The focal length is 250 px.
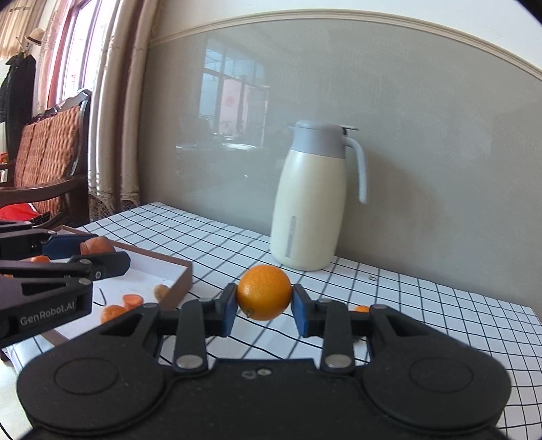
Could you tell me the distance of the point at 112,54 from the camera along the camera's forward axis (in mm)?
530

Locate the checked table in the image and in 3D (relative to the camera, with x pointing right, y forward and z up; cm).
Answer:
(423, 305), at (29.5, 38.8, -14.1)

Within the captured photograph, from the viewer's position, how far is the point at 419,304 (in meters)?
0.39

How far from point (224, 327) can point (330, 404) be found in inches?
2.41

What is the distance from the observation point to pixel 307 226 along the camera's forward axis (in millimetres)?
439

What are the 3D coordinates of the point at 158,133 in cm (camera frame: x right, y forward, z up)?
(-34.2, 71.2, 30.8)

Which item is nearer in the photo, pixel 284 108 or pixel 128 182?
pixel 284 108

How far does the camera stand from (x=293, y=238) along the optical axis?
45.3cm

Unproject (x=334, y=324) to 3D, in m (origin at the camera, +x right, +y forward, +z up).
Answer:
(0.023, 0.078, -0.032)

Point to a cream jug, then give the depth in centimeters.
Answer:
[305,210], 43.2 centimeters

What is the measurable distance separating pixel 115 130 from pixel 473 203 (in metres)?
0.99

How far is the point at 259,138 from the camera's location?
0.58m

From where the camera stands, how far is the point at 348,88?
0.46m

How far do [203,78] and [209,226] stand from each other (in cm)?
41.4

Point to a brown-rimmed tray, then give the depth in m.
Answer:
(185, 274), 0.348 m

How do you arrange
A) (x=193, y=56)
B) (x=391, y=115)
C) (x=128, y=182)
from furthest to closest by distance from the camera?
(x=128, y=182) > (x=193, y=56) > (x=391, y=115)

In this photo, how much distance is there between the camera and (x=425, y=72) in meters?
0.37

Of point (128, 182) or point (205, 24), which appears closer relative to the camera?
point (205, 24)

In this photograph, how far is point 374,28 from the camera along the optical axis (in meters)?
0.38

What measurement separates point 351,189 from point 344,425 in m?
0.52
